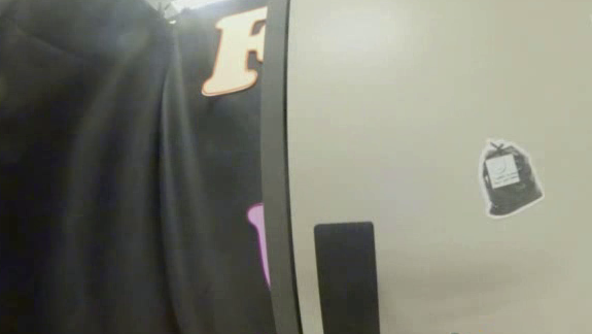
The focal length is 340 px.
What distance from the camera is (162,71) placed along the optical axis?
82.6 centimetres

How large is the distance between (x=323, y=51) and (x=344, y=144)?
78 mm

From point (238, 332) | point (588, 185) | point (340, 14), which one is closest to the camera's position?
point (588, 185)

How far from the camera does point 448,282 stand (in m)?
0.17

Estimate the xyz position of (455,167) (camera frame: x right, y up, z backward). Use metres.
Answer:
(0.092, 0.001, -0.181)

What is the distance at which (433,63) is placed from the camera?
196mm

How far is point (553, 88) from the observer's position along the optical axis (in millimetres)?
171

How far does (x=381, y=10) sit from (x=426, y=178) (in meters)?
0.14

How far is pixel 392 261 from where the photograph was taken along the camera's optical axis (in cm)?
18.0

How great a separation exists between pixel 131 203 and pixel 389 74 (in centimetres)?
72.4

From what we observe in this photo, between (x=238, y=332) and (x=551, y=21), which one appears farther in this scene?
(x=238, y=332)

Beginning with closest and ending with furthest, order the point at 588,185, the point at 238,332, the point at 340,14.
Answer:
the point at 588,185, the point at 340,14, the point at 238,332

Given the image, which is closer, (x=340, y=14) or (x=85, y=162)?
(x=340, y=14)

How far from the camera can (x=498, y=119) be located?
17.8 centimetres

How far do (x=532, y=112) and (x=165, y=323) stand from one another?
818mm

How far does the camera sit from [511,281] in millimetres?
158

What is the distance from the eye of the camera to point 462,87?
18.8cm

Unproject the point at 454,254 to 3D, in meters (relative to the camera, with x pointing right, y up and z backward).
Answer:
(0.090, -0.057, -0.171)

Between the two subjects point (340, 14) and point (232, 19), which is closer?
point (340, 14)

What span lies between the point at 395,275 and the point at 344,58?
0.16 metres

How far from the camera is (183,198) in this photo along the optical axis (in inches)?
28.50

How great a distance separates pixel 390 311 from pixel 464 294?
0.05 m

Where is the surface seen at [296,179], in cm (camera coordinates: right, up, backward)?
(0.0, -0.9, -20.4)
